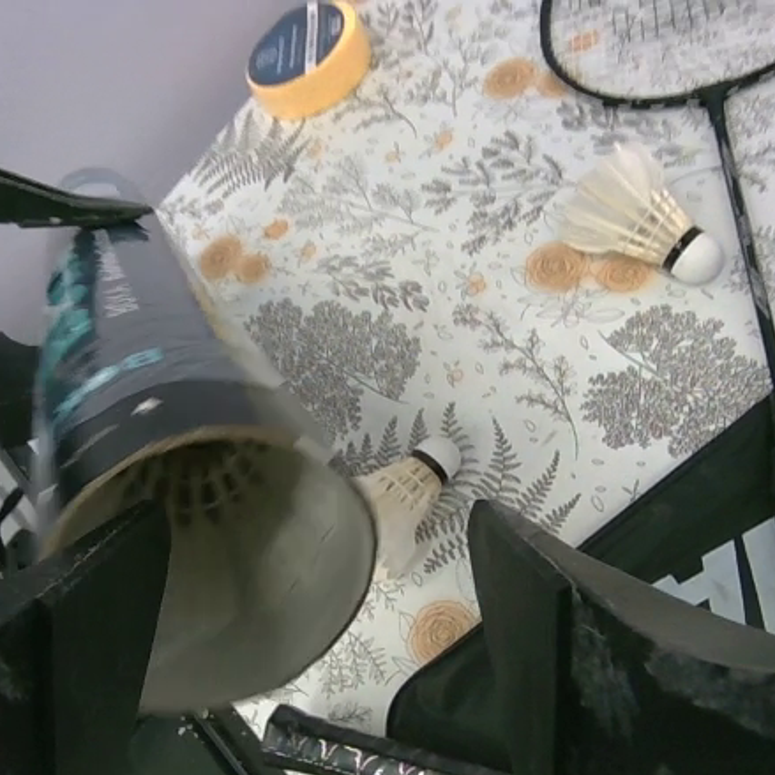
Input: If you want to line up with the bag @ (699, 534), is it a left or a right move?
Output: It's right for the bag @ (699, 534).
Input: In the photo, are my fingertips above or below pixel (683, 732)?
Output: In the photo, the fingertips are above pixel (683, 732).
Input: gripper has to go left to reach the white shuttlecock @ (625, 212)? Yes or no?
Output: no
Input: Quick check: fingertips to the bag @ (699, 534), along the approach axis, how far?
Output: 9.4 centimetres in the pointing direction.
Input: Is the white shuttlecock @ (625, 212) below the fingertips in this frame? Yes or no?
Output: No.
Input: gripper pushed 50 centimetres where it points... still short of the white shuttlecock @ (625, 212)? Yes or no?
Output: no
